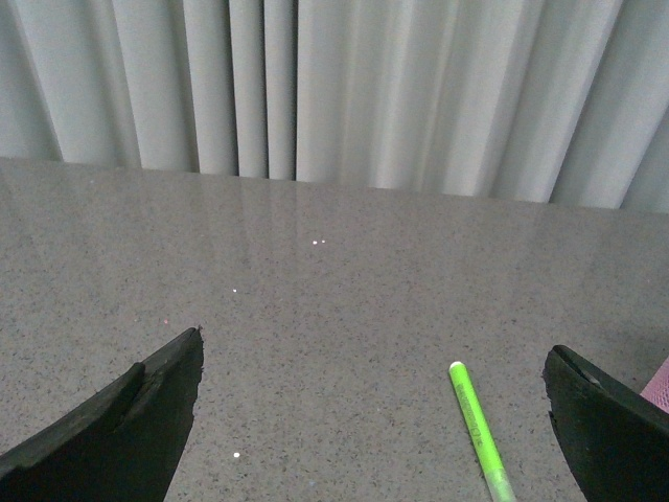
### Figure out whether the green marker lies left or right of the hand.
right

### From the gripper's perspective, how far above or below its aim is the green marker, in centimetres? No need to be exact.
down by 20

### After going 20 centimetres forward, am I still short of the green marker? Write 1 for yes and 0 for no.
0

